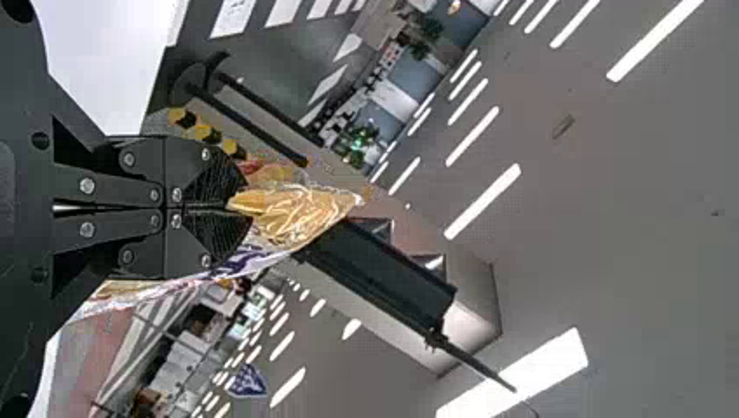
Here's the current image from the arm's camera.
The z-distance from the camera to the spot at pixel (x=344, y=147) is one thousand one hundred centimetres.
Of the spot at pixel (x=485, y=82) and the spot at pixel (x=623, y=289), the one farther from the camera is the spot at pixel (x=485, y=82).
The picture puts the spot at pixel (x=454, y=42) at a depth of one thousand two hundred seventy-one centimetres.
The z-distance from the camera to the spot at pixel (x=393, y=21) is seven hundred thirty-three centimetres.
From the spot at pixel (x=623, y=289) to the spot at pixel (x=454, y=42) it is one thousand two hundred thirty-four centimetres.
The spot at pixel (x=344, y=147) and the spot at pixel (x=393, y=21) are four hundred twenty-nine centimetres apart.
